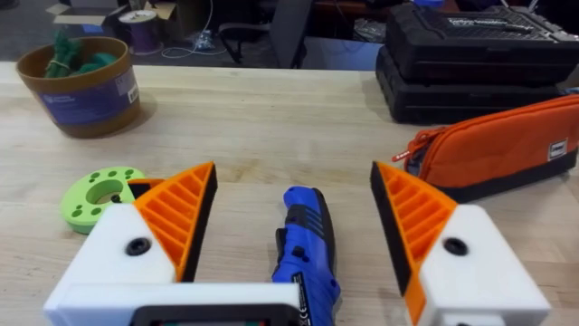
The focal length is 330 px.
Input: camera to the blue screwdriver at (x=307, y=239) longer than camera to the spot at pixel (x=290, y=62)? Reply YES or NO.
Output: NO
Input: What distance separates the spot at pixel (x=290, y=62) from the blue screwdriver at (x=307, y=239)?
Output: 0.957 m
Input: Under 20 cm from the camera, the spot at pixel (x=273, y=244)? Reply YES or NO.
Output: NO
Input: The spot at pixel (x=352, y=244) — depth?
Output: 0.335 m
